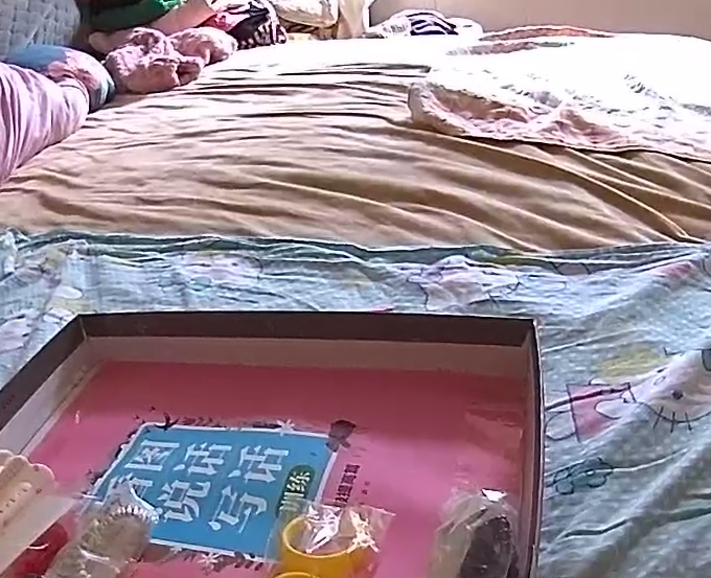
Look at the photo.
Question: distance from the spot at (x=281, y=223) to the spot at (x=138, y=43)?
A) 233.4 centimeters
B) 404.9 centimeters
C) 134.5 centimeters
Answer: C

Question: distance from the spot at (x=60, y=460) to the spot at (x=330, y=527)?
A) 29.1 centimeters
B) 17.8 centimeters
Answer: B

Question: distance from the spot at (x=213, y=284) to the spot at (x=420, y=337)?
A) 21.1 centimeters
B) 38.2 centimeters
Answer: A

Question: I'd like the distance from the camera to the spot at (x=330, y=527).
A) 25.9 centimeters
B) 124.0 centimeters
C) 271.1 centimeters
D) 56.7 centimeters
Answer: A

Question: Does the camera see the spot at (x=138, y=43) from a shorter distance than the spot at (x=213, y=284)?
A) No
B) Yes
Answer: A

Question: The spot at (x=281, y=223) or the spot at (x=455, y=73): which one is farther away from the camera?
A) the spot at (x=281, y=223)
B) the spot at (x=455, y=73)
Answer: B

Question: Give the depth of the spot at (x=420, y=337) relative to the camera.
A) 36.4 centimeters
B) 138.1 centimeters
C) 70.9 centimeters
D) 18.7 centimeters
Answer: A

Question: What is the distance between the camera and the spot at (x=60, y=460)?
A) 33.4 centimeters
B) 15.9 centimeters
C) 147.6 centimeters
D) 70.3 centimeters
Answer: A

